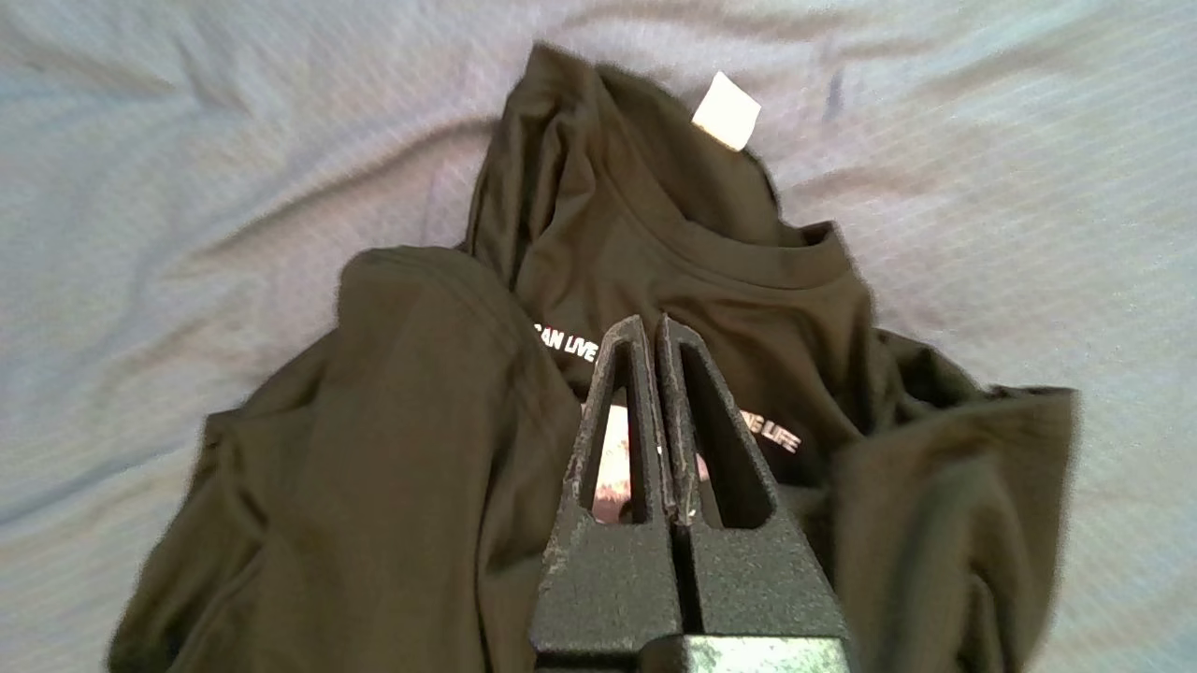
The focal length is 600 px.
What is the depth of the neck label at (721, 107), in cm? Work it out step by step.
True size ~ 2.9 cm
Edge pixels: (704, 96), (753, 129)
Size in pixels = sqrt((753 - 704)**2 + (129 - 96)**2) = 59 px
Distance = focal length * true size / size in pixels = 600 * 2.9 / 59 = 29.5 cm
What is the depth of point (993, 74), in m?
0.292
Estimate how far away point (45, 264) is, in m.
0.305
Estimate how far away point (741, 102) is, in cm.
29.4
